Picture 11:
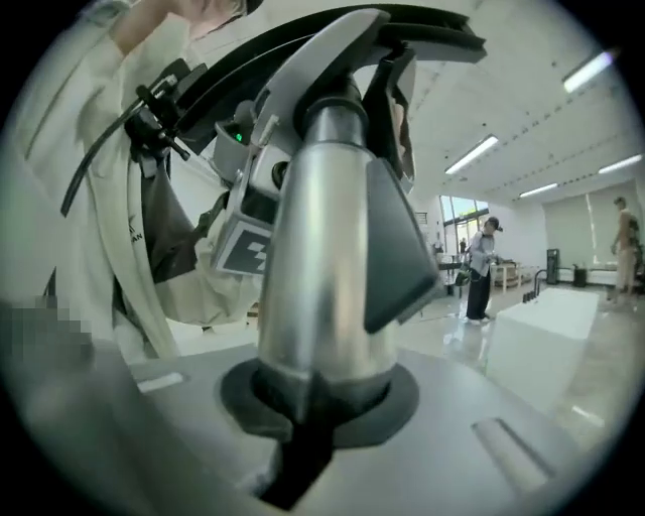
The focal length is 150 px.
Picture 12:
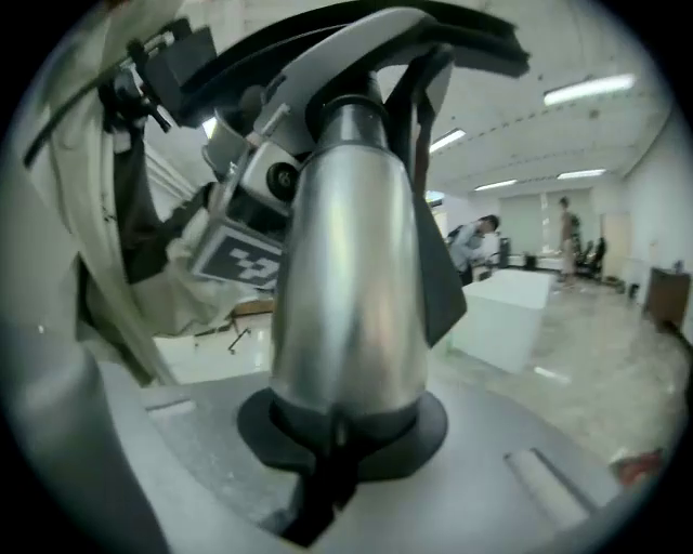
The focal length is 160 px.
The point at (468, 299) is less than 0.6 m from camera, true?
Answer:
no
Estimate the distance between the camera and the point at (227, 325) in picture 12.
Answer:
roughly 2.54 m
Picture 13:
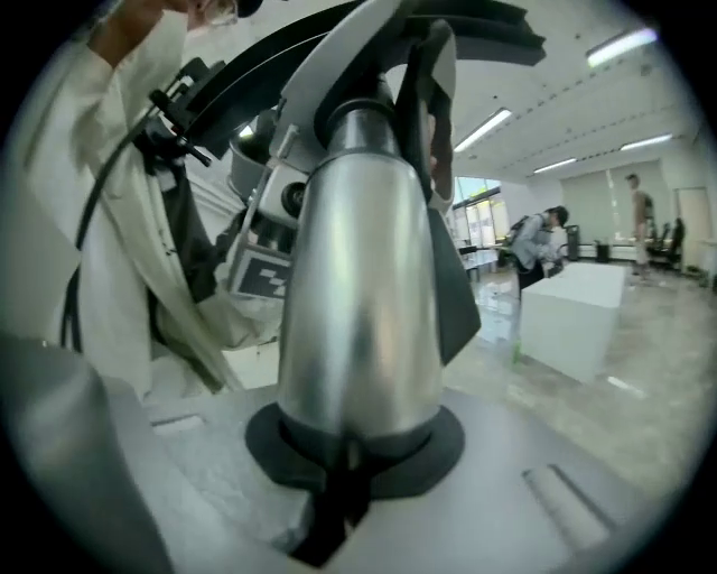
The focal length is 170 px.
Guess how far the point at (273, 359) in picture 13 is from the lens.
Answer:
roughly 2.15 m
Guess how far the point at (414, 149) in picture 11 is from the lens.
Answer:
roughly 2.05 m
